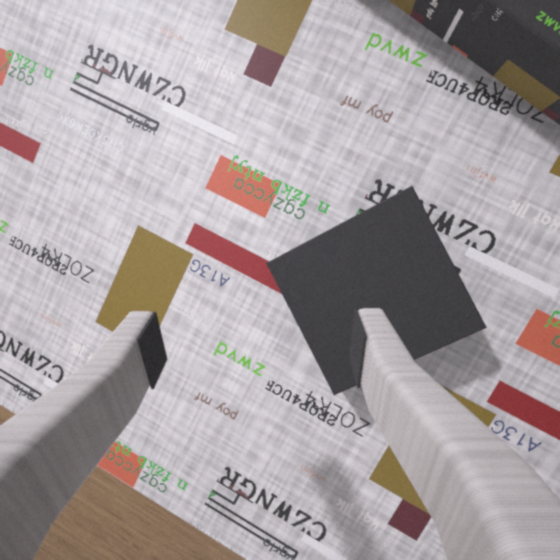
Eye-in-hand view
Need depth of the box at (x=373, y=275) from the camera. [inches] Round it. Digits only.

6

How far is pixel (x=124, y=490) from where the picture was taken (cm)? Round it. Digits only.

108

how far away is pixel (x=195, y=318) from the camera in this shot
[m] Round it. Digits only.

0.19

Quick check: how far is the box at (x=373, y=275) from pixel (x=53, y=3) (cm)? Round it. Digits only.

24

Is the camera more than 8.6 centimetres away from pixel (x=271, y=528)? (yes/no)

yes

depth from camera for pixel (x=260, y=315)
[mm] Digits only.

182

